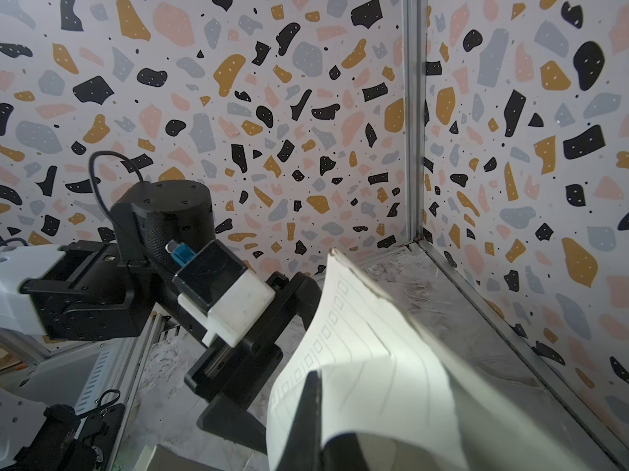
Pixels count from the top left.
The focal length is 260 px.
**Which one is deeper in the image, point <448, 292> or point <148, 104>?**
point <448, 292>

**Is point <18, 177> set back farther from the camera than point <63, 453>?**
yes

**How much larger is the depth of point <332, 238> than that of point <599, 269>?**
approximately 0.397 metres

